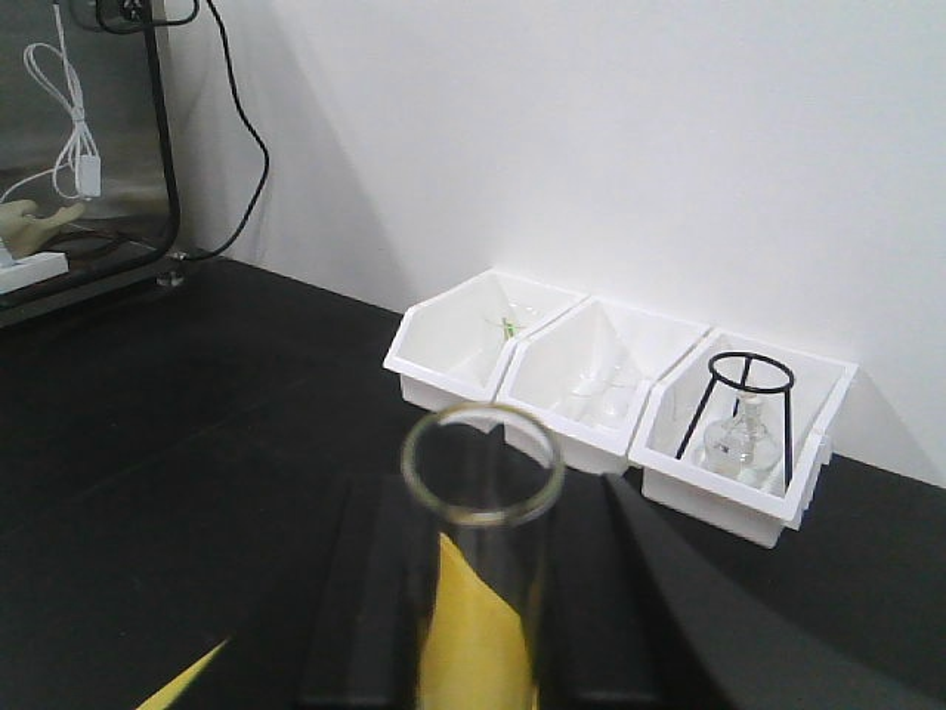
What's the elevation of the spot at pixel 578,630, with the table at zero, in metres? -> 0.402
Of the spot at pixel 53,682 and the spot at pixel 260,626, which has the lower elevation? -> spot at pixel 53,682
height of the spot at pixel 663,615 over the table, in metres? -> 0.407
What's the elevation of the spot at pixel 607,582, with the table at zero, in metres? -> 0.402
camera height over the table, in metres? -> 0.465
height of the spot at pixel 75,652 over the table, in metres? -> 0.000
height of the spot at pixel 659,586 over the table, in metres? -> 0.407
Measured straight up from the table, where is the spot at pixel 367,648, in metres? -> 0.404
